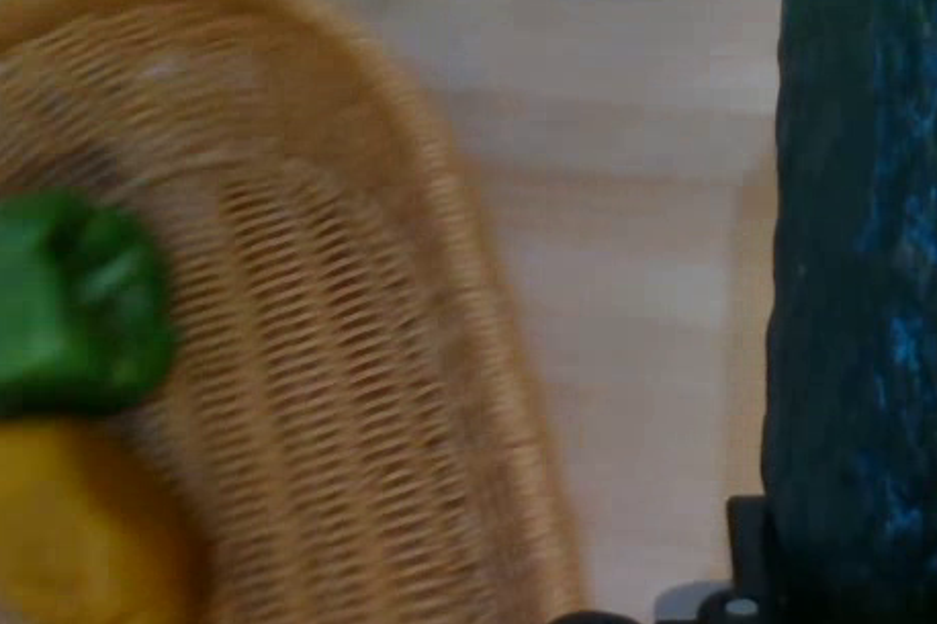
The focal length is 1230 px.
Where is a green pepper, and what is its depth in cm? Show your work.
Location: (82, 338)
Edge pixels: (82, 199), (82, 412)
Apparent size = 412 - 199 = 213 px
True size: about 7.1 cm
Distance = focal length * true size / apparent size = 1230 * 7.1 / 213 = 41.0 cm
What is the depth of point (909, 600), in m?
0.154
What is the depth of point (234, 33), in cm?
39.5
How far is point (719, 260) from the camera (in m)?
0.408
